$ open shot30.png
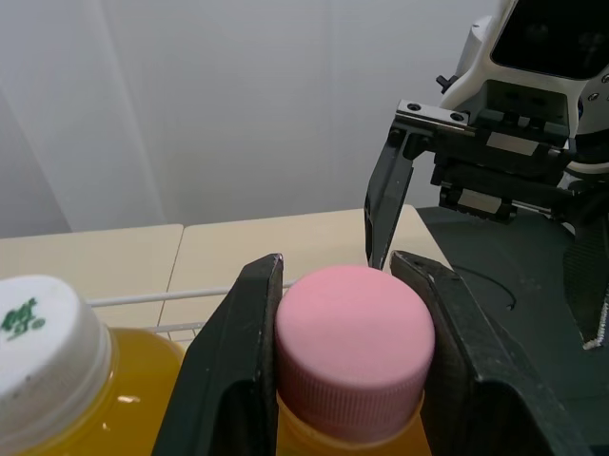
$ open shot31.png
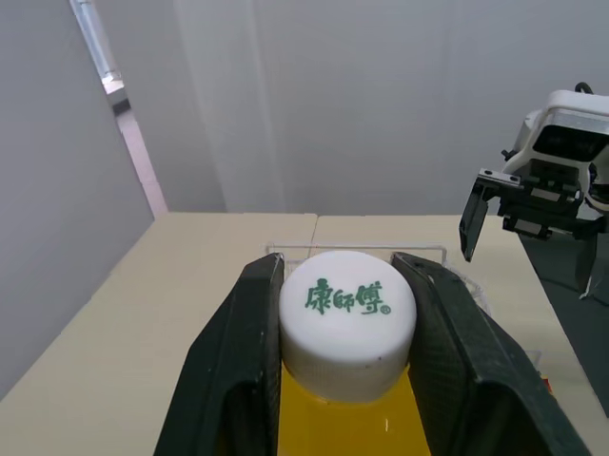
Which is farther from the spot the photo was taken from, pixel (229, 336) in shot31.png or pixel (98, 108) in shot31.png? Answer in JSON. {"answer": "pixel (98, 108) in shot31.png"}
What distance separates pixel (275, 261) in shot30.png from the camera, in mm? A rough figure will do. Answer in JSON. {"answer_mm": 89}
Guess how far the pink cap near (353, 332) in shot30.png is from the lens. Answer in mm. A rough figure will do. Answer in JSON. {"answer_mm": 70}
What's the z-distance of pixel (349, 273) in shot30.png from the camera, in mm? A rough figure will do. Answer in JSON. {"answer_mm": 83}
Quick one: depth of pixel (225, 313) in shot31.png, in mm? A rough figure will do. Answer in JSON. {"answer_mm": 68}
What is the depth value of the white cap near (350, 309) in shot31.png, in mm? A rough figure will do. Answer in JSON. {"answer_mm": 78}
